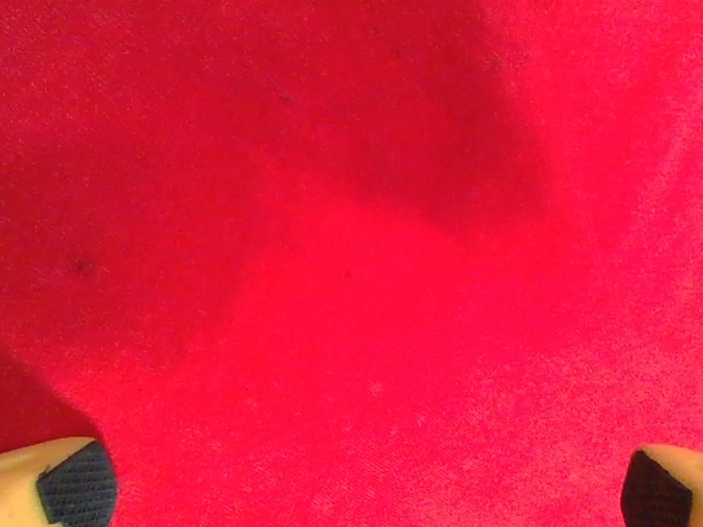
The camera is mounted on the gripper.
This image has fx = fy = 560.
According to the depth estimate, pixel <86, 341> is 9 cm from the camera.
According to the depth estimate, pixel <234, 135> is 9 cm from the camera.
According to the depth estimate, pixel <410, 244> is 11 cm from the camera.
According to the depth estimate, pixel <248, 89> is 9 cm from the camera.
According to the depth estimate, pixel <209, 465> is 10 cm from the camera.
